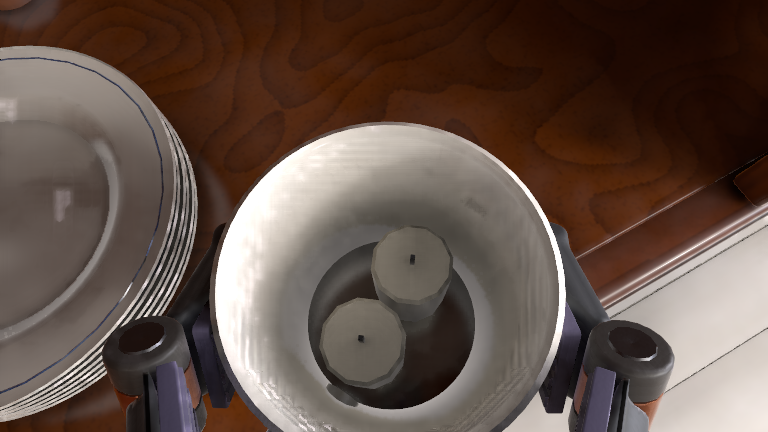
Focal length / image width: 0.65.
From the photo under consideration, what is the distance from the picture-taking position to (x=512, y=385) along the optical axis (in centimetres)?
9.9

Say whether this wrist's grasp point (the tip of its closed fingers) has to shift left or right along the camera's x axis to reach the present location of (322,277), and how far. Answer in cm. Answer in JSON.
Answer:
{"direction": "left", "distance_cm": 2.1}

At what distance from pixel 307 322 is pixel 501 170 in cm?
8.3

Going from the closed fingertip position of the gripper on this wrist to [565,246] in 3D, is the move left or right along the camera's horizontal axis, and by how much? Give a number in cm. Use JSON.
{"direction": "right", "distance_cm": 4.4}

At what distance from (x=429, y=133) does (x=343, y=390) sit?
8.4 centimetres

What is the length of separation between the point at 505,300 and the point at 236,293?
0.217 feet

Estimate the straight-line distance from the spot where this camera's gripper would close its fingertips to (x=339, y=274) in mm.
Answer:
33

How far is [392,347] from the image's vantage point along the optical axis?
12.5 cm

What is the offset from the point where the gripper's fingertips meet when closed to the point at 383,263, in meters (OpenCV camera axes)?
(-0.001, -0.004, -0.003)

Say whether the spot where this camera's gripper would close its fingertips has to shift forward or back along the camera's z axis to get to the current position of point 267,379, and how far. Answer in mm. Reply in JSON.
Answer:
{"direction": "back", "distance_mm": 29}

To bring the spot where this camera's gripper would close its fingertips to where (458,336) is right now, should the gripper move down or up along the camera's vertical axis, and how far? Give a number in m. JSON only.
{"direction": "down", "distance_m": 0.021}

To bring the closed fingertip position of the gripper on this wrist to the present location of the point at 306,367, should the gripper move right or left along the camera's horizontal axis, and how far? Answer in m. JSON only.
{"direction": "left", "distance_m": 0.023}

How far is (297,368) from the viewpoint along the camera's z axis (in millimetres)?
132

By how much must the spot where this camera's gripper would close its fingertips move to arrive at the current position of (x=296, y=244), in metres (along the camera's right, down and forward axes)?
(-0.025, -0.009, 0.001)

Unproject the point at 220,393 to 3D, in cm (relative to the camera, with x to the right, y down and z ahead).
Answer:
(-3.6, 3.9, 11.0)

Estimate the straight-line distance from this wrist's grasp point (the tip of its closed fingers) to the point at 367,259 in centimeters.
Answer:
3.1

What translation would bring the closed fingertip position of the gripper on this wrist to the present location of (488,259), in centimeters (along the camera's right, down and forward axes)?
(2.7, -0.5, 0.1)

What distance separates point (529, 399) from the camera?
0.307ft

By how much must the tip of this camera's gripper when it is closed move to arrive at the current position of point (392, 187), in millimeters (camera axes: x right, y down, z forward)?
(1, -24, 1)

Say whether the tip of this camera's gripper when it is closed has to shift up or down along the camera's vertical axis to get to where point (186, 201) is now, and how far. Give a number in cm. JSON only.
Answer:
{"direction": "up", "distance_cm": 2.3}
